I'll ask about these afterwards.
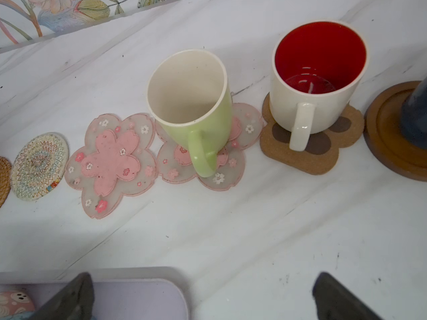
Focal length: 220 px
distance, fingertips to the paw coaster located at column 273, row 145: 215 mm.
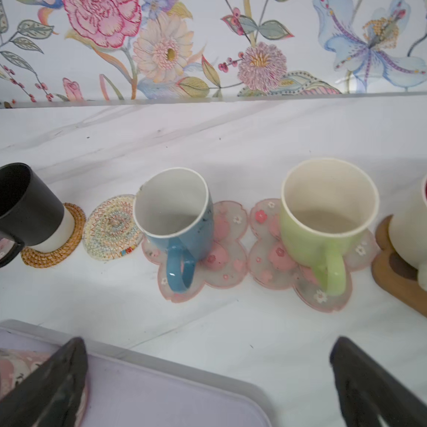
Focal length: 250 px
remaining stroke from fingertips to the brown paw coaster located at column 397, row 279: 146 mm.
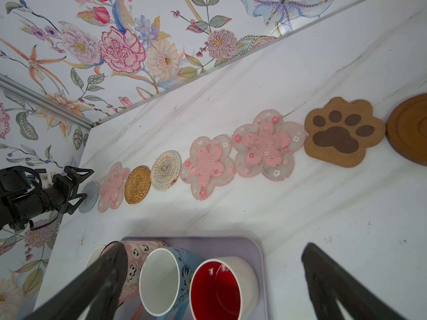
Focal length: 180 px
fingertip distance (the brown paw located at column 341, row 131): 327 mm.
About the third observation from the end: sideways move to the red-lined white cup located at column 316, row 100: 107 mm right.
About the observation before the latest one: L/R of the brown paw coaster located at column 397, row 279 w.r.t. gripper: Right.
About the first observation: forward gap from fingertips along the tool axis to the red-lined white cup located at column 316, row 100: 141 mm.
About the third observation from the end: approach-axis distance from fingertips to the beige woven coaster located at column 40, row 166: 256 mm.
